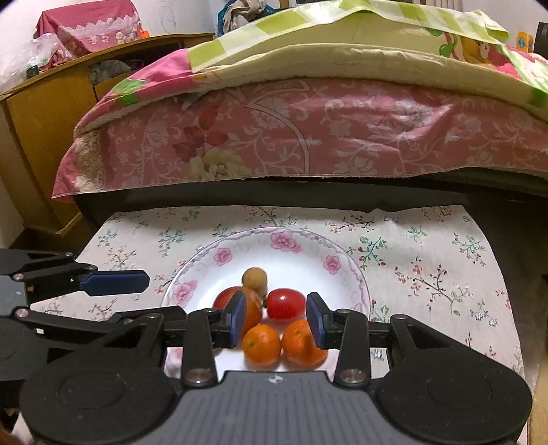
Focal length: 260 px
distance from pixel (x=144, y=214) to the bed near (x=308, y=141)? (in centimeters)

27.5 cm

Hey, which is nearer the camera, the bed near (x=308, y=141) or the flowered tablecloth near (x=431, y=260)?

the flowered tablecloth

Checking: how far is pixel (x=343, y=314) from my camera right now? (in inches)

3.7 in

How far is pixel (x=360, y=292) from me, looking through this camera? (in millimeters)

196 mm

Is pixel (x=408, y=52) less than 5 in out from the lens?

nope

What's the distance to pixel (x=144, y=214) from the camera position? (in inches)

15.1 in

